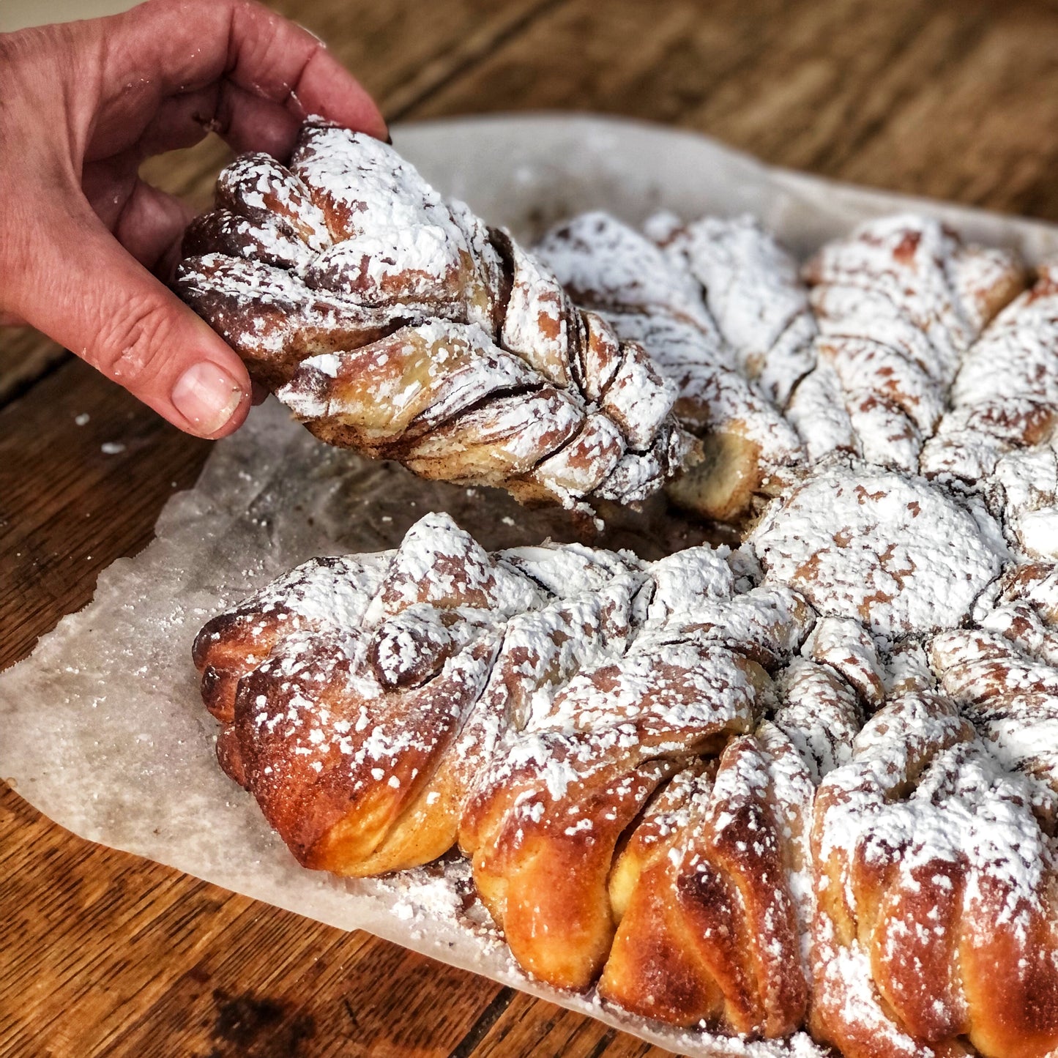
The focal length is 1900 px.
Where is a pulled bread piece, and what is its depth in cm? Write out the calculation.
Position in the image: (421, 332)
Edges: (218, 209), (667, 475)
Span in pixels = √((667 - 218)² + (475 - 209)²) = 522 px
Physical span ≈ 11.5 cm
Distance from the camera = focal length × physical span / span in pixels = 1900 × 11.5 / 522 = 41.9 cm
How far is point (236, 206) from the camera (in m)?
0.416
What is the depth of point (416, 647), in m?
0.380
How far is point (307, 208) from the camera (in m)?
0.417
